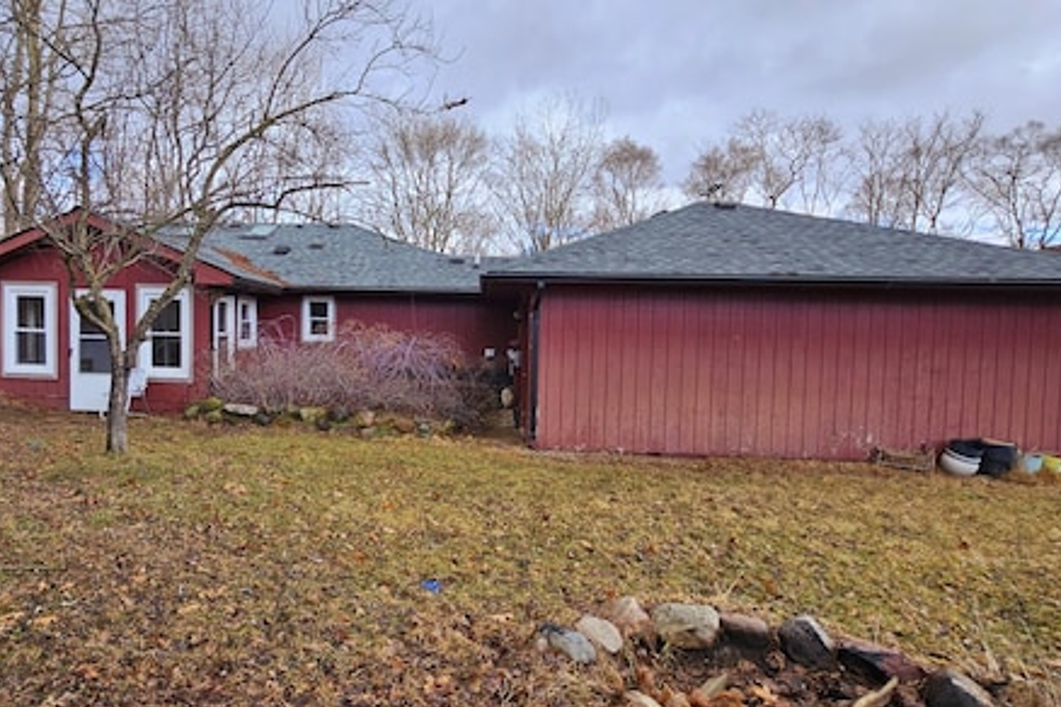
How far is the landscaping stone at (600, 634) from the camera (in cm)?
319.8
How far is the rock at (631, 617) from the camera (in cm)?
337.5
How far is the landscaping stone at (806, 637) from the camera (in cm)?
325.6
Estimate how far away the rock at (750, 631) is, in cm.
334.0
